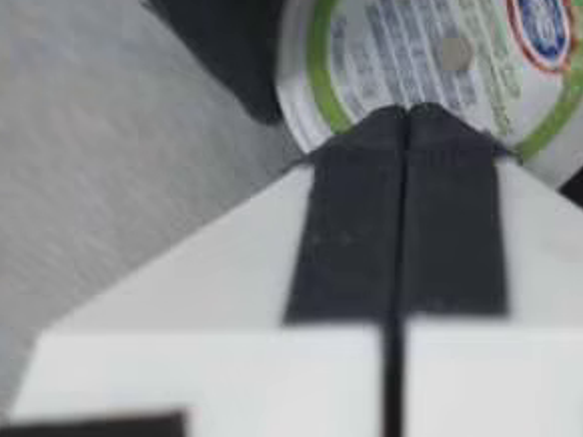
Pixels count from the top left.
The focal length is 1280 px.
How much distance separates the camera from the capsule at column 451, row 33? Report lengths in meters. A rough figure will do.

Roughly 0.15m from the viewpoint.

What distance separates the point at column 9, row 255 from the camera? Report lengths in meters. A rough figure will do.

Roughly 0.23m.

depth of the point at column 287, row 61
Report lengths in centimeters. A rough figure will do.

16cm from the camera.

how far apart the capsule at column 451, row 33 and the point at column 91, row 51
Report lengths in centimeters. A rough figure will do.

~9cm

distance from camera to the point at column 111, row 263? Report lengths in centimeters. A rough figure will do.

The depth is 22cm.

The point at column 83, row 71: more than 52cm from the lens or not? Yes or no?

No

